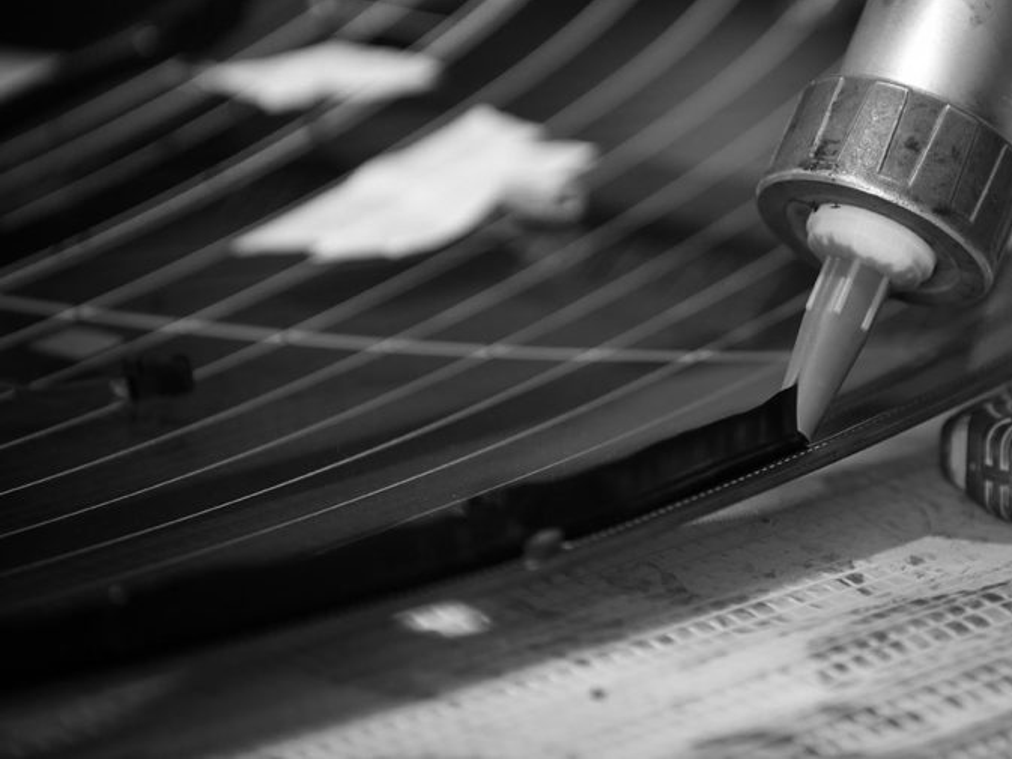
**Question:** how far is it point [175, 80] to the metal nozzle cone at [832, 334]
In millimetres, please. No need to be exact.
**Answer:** About 481 millimetres

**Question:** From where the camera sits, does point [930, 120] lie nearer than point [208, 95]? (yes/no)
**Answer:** Yes

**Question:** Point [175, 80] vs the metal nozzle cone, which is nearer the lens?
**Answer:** The metal nozzle cone

